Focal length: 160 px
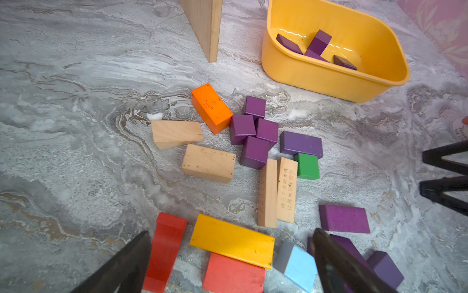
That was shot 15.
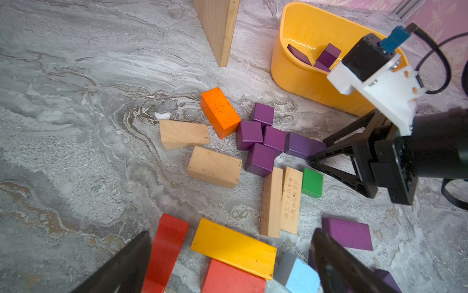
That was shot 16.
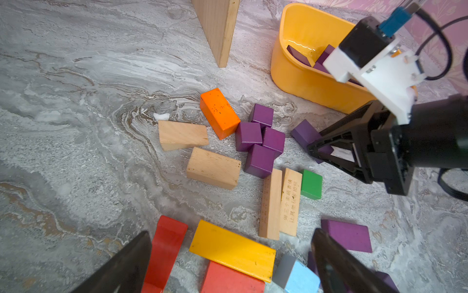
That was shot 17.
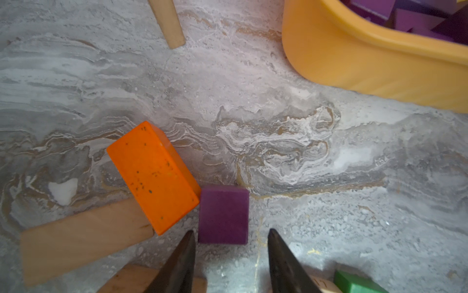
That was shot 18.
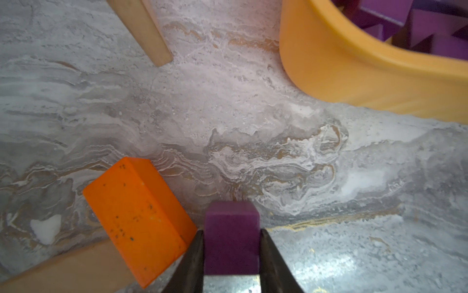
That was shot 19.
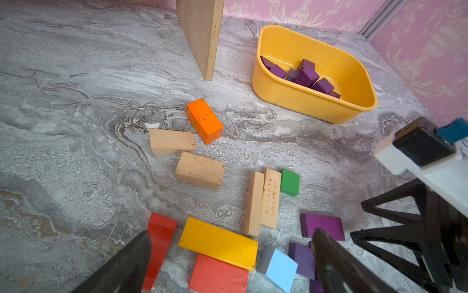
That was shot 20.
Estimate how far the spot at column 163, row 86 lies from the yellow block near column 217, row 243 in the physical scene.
My estimate is 9.8 inches.

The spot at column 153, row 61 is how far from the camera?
Roughly 12.2 inches.

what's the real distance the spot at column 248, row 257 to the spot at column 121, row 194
Close to 6.7 inches.

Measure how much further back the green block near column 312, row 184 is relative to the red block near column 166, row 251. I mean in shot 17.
Depth difference is 2.4 inches.

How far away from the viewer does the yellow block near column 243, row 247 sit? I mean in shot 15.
It's 7.0 inches away.

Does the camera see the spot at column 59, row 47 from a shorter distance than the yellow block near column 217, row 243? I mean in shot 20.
Nope.

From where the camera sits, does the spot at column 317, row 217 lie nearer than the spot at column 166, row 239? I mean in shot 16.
Nope.

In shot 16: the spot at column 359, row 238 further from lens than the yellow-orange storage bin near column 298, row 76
Nope.

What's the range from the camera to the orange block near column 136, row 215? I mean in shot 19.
About 3.4 inches from the camera.

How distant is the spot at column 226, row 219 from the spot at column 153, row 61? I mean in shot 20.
11.5 inches

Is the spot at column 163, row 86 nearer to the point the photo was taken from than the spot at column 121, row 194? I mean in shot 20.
Nope.

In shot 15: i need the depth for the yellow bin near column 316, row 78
About 10.5 inches from the camera.

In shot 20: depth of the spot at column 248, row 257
I'd say 7.5 inches.

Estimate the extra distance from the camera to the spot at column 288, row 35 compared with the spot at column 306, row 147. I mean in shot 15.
The spot at column 288, row 35 sits 4.1 inches further back.

